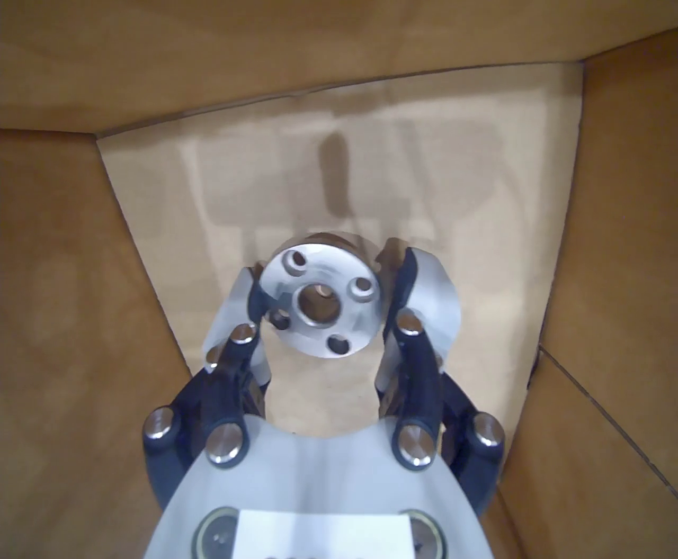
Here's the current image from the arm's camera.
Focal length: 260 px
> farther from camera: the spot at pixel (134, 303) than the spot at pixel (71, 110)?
Yes
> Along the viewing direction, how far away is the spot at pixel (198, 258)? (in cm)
13.0
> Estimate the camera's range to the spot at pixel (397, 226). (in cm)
11.6
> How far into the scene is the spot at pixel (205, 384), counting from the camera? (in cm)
7.6
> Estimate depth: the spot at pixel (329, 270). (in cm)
10.4
